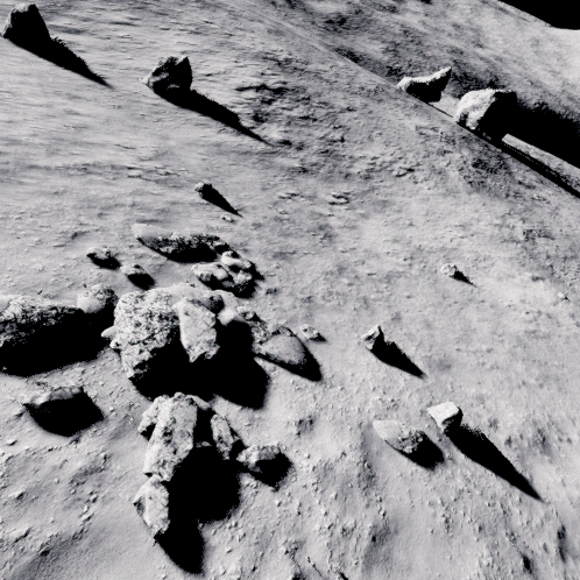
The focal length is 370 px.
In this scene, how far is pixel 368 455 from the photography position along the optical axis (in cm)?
672

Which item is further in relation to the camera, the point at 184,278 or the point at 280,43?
the point at 280,43

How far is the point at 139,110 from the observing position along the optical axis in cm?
1912

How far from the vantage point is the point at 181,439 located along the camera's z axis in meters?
5.30

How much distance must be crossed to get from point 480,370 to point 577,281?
15603 mm

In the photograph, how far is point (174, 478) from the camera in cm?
517

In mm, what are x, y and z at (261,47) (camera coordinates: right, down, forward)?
(-3058, -26079, 38399)

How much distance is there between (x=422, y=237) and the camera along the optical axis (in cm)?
1931

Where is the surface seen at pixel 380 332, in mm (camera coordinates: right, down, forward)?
(2282, 1036, 9527)

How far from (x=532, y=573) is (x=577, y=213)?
39794 millimetres

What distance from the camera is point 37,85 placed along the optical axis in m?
17.0

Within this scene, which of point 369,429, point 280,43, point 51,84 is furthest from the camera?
point 280,43

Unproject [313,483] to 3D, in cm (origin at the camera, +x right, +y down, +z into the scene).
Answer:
(36, 294, 588)

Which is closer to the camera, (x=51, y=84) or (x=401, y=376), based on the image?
(x=401, y=376)

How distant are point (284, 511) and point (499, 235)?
76.8 ft

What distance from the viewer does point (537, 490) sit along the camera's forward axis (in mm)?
7839

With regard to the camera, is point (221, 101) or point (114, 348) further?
point (221, 101)

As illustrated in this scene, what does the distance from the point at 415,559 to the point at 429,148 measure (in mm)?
34466

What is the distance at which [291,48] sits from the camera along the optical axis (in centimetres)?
4325

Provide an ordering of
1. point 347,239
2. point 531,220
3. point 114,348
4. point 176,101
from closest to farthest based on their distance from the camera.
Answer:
point 114,348 < point 347,239 < point 176,101 < point 531,220

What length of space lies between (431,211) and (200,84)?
18.3 metres

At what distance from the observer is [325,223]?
53.8 feet

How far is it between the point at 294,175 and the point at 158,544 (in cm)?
1785
